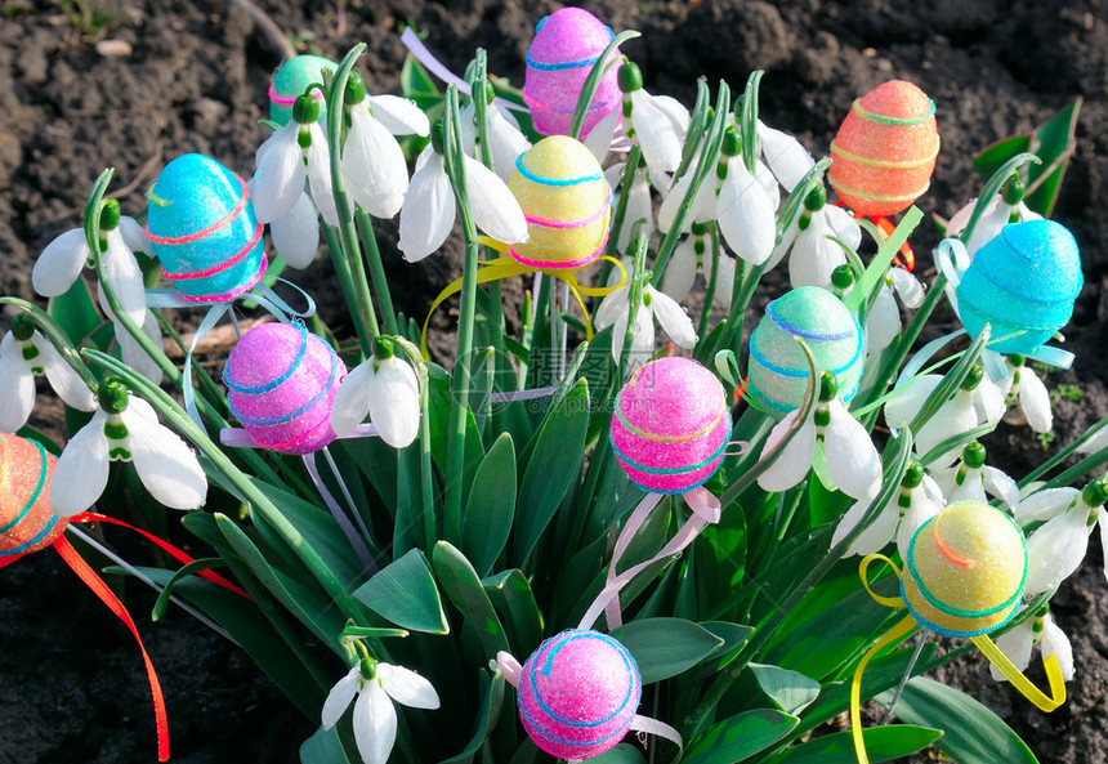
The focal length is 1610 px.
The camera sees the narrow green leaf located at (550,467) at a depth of 51.8 cm.
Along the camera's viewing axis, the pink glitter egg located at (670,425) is 42.8 cm out.
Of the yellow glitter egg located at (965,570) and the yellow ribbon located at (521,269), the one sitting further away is the yellow ribbon.
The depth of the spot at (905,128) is 50.3 cm.
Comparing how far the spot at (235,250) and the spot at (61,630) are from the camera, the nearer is the spot at (235,250).
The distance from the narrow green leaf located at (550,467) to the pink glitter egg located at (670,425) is 9.7 cm.
